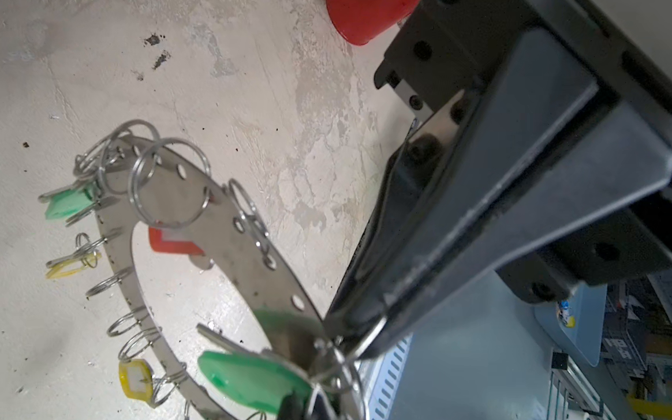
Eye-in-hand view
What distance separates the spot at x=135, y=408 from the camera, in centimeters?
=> 29.4cm.
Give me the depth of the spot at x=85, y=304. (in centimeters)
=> 27.9cm.
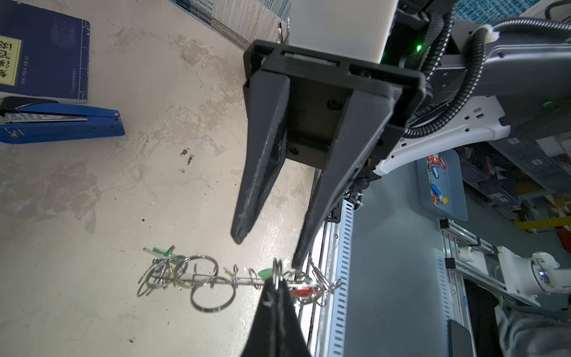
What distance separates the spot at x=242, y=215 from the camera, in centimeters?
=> 8.7cm.
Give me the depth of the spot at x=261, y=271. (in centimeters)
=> 39.8cm.
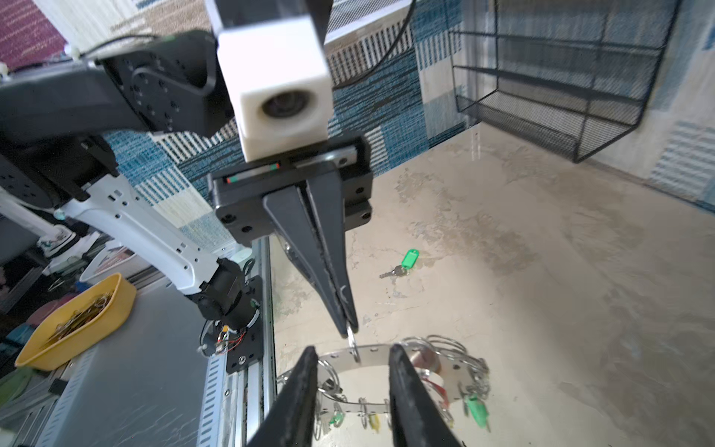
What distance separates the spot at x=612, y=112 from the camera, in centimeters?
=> 44.4cm.
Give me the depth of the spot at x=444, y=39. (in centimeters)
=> 65.8cm.
